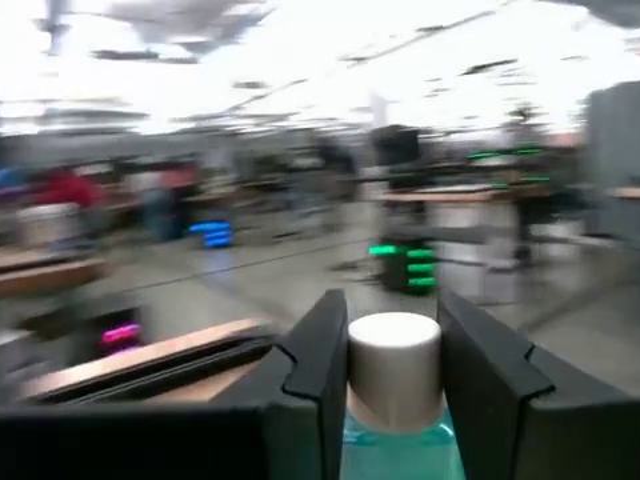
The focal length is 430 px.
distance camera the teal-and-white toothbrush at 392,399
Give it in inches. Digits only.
3.4
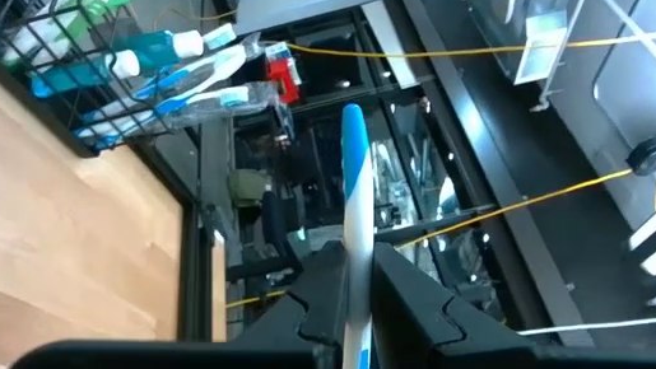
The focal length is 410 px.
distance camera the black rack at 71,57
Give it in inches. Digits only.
13.4
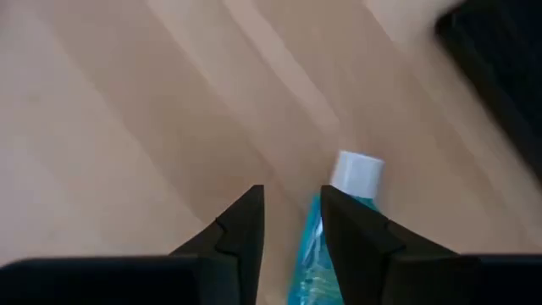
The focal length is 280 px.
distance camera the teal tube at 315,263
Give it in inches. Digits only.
5.8
